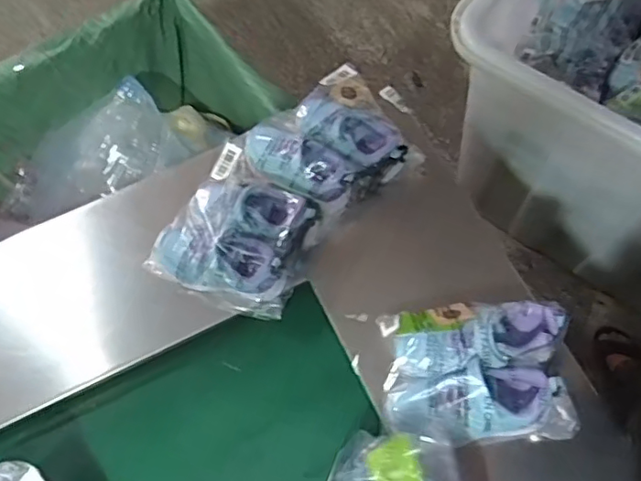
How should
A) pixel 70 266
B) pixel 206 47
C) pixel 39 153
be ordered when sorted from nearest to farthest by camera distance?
pixel 70 266
pixel 206 47
pixel 39 153

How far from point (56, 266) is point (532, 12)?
1122 mm

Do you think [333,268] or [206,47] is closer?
[333,268]

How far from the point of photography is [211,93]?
1.317 metres

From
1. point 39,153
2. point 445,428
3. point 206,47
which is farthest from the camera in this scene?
point 39,153

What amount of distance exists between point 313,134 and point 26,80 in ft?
1.991

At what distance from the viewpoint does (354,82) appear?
0.838 meters

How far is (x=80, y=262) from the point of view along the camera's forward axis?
841 millimetres

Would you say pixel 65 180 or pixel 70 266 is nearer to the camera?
pixel 70 266

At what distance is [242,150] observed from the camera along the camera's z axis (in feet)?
2.624

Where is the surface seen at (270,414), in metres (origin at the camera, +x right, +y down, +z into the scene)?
(-0.064, 0.225, 0.750)

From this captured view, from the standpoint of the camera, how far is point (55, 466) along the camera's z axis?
710mm

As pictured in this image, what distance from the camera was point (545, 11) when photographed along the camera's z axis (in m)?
1.336

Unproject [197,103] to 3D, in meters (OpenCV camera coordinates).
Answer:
(-0.285, -0.317, 1.372)

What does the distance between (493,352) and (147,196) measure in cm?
49.8

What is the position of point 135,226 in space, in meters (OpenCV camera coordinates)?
(-0.257, -0.020, 0.821)

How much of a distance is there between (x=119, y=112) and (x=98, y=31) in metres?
0.148

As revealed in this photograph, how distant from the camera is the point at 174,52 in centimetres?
122.8

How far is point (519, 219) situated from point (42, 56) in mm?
1094

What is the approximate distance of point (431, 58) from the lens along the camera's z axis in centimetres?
186.6

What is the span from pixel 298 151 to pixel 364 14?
4.392ft

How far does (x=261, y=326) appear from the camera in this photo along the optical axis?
766 mm

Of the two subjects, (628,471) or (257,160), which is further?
(257,160)
